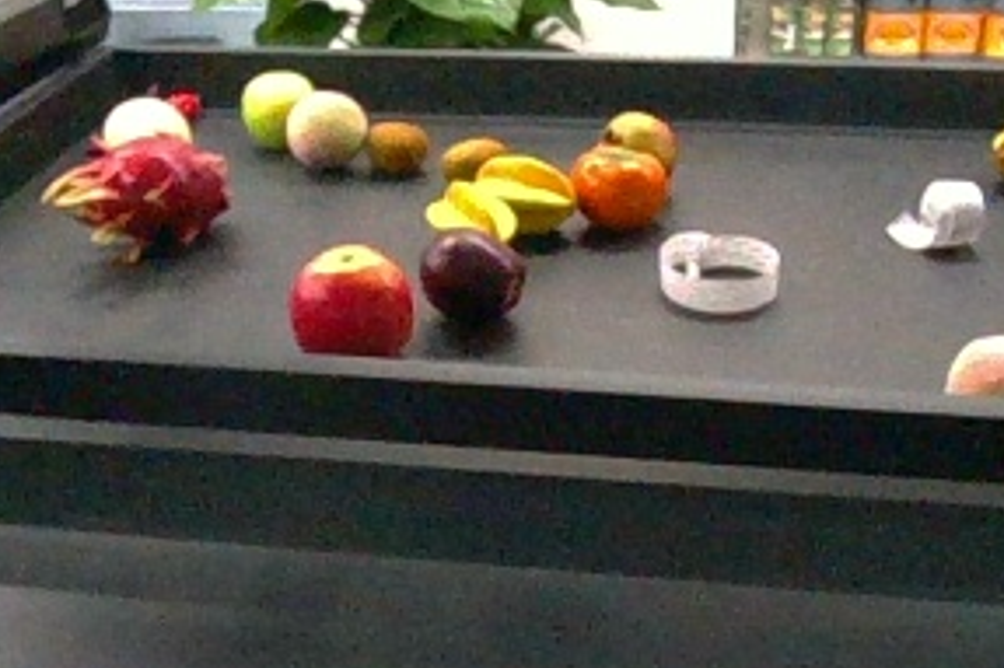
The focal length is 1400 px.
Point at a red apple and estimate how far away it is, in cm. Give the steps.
Location: (348, 295)
Opposite edges: (292, 300), (411, 300)
Size in the image = 411 - 292 = 119 px
Actual size: about 9.1 cm
Distance = focal length * actual size / size in the image = 1400 * 9.1 / 119 = 107.1 cm
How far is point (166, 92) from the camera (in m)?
1.681
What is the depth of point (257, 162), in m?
1.478
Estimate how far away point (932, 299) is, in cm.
115.2
